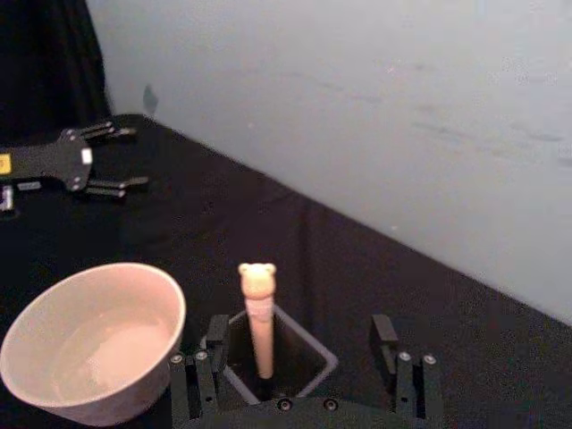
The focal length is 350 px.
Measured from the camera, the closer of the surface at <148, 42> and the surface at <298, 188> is the surface at <298, 188>.
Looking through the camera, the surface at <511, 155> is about 34.8 centimeters away.
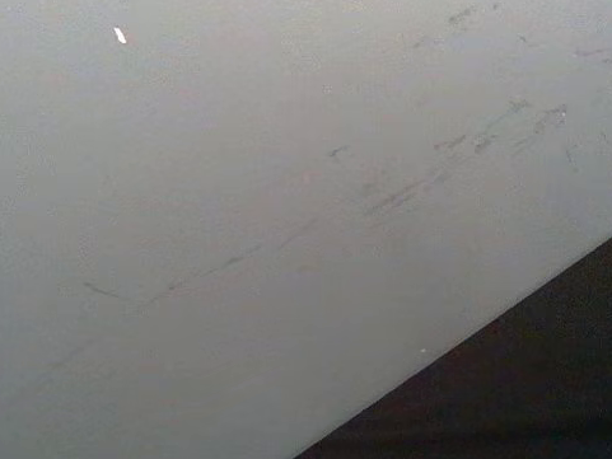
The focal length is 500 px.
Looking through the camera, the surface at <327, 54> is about 39.3 centimeters away.
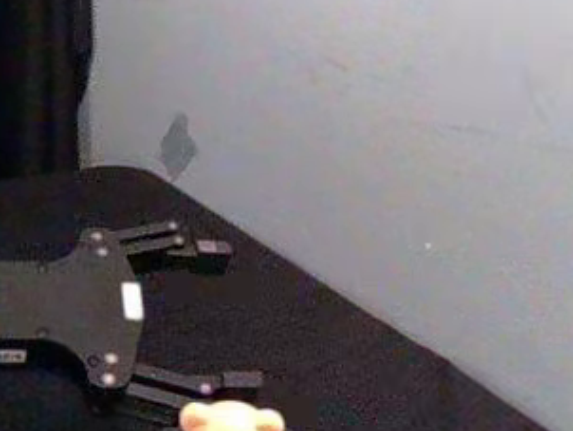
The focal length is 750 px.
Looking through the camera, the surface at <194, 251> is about 37.2 centimeters away.
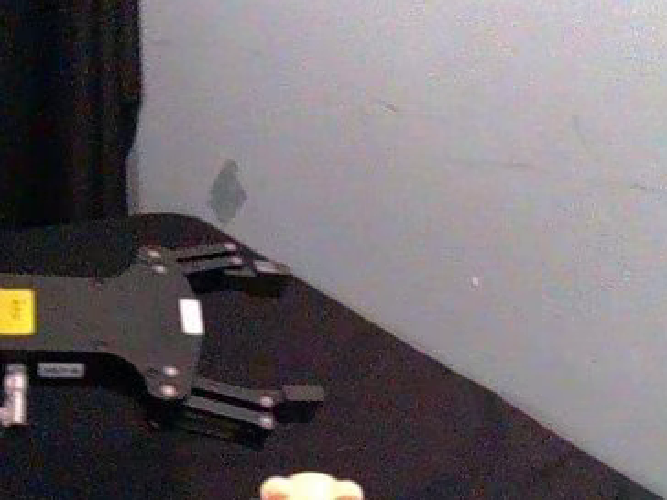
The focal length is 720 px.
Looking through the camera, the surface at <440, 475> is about 44.3 centimeters away.
